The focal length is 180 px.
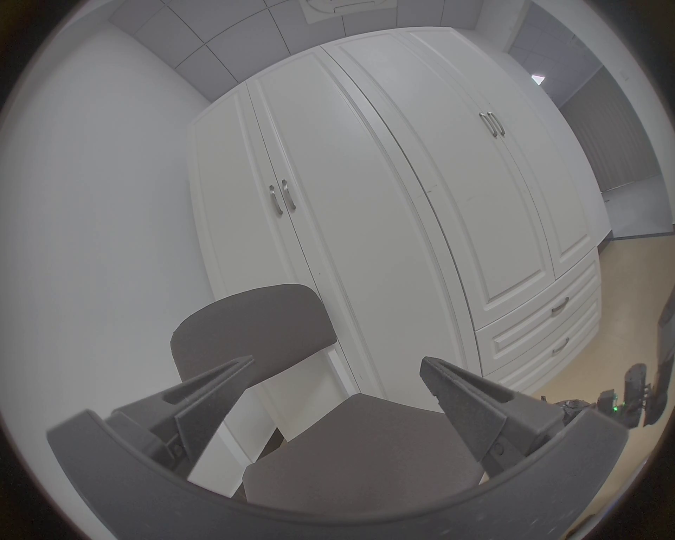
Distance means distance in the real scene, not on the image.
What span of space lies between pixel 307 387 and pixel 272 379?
0.436 ft

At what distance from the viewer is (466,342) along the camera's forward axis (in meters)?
0.459

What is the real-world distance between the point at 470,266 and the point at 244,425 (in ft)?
3.610

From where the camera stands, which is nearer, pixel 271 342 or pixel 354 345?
pixel 271 342

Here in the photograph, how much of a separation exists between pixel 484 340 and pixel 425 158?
589 mm

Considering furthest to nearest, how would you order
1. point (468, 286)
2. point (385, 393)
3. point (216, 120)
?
point (216, 120) > point (385, 393) > point (468, 286)

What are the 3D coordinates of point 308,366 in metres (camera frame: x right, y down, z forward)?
(-0.092, 0.308, 0.544)

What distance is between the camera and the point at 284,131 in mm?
537

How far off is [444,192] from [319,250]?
0.409m

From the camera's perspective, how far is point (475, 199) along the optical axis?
1.451 feet

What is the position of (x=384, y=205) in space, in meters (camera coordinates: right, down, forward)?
(0.134, -0.184, 0.492)

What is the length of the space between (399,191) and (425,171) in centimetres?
10.6

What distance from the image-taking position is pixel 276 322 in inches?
16.11

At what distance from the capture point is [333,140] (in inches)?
20.03

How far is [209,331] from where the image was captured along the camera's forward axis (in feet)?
1.061

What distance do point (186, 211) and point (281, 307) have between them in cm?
78.7

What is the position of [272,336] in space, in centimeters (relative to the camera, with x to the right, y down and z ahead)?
(-14.8, 15.1, 39.0)

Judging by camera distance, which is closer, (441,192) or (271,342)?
(271,342)

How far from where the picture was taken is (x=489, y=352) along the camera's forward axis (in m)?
0.444

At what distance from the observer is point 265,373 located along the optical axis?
1.151ft

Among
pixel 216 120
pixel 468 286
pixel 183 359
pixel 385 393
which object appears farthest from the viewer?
pixel 216 120

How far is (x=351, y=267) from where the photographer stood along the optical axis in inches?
20.21

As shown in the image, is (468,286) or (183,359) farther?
(468,286)
